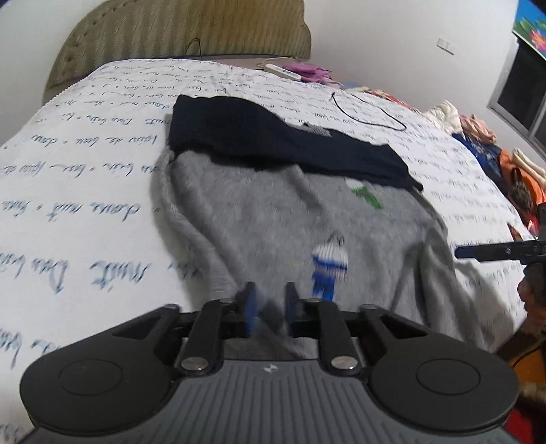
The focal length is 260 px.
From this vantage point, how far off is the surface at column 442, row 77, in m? 1.543 metres.
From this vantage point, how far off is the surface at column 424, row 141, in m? 0.697 metres.
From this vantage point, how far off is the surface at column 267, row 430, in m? 0.040 metres.
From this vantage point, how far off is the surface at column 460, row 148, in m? 0.689 metres.
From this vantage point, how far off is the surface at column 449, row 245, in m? 0.314 metres.
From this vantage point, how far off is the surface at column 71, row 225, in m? 0.172 metres.
